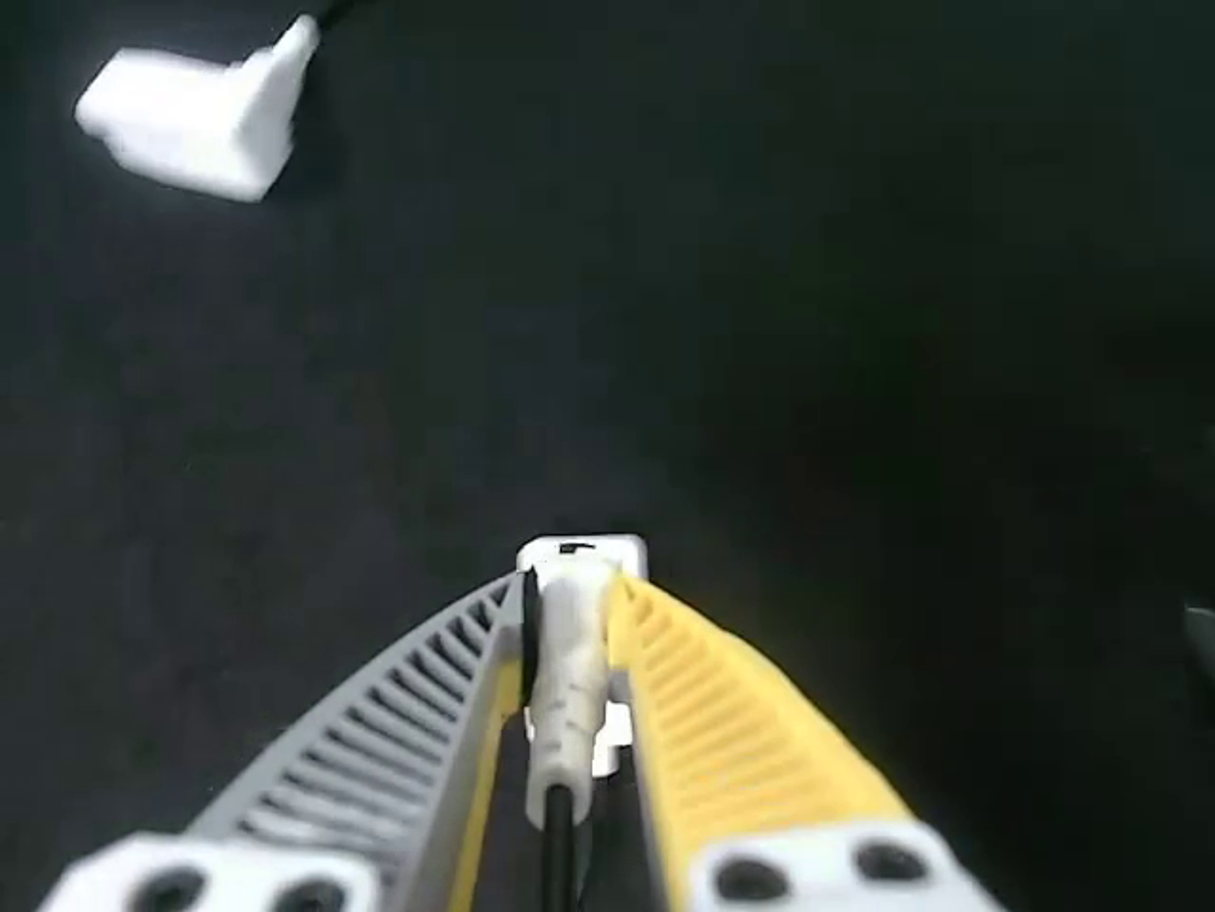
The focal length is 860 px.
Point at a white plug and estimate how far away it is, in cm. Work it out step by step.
Pixel: (183, 122)
Edge pixels: (106, 67), (292, 113)
Size in the image = √((292 - 106)² + (113 - 67)²) = 192 px
Real size ≈ 5.7 cm
Distance from the camera = focal length × real size / size in the image = 860 × 5.7 / 192 = 25.5 cm
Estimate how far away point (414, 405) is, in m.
0.240
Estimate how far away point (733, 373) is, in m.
0.237
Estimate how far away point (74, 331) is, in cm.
25.0
